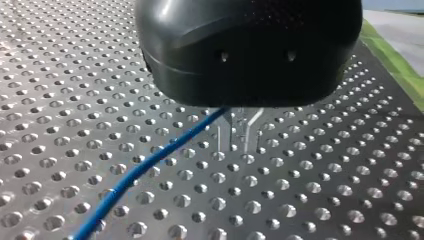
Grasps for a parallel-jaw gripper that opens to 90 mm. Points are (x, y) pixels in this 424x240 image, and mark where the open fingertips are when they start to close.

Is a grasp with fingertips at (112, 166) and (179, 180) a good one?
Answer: No

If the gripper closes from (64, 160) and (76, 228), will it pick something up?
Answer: No

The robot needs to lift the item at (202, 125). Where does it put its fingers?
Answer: [[159, 138], [200, 189]]

